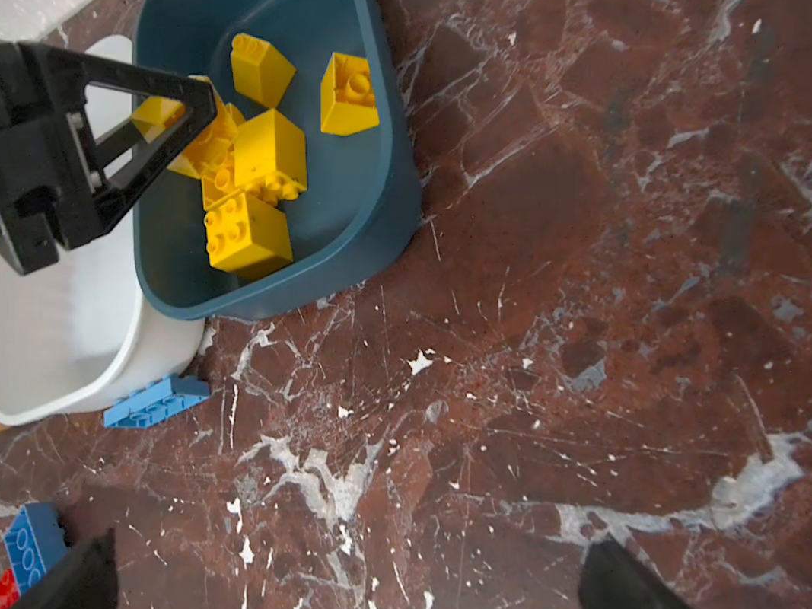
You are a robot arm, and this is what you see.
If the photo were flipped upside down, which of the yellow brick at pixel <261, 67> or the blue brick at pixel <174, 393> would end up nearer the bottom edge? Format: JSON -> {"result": "the yellow brick"}
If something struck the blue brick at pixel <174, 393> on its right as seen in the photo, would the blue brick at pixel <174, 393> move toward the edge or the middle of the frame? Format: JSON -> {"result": "the edge"}
